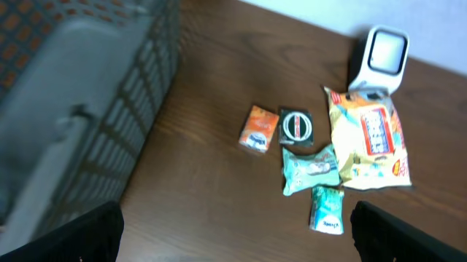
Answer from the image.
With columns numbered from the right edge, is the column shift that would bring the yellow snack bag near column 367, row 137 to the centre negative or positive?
Positive
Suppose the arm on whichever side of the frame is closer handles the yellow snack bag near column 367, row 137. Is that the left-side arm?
No
